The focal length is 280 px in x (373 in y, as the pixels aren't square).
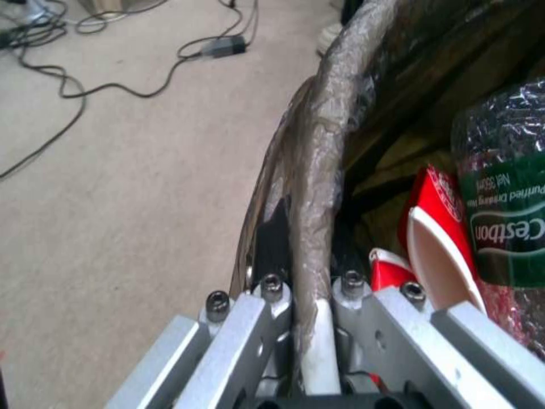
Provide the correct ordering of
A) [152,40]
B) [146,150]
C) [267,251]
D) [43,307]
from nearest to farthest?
1. [267,251]
2. [43,307]
3. [146,150]
4. [152,40]

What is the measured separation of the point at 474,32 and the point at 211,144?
2.109 feet

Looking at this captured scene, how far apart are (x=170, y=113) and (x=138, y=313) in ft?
1.50

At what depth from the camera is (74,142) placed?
72.1cm

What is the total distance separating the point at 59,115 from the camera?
2.522 ft

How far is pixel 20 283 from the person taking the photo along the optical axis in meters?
0.52

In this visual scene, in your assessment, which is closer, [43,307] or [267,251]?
[267,251]

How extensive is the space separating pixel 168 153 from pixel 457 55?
66.8cm

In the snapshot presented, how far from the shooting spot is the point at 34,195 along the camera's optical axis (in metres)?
0.63

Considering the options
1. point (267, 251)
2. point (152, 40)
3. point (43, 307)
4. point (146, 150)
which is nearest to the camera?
point (267, 251)

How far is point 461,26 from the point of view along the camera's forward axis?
155 millimetres

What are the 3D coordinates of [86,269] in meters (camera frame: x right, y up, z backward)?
(-0.362, -0.092, -0.535)

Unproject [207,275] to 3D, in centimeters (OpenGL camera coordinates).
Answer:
(-12.7, -10.2, -54.3)

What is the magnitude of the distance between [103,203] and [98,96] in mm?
353

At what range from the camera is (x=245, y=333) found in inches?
3.26

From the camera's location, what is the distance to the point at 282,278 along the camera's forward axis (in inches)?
4.29

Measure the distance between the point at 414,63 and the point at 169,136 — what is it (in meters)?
0.69

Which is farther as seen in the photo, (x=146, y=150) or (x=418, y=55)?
(x=146, y=150)

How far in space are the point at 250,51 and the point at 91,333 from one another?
2.602 ft

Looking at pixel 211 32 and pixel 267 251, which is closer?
pixel 267 251

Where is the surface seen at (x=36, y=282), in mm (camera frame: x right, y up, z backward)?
(-447, -108, -517)

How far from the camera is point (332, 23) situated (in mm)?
1092

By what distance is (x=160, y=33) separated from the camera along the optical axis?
1.04 metres
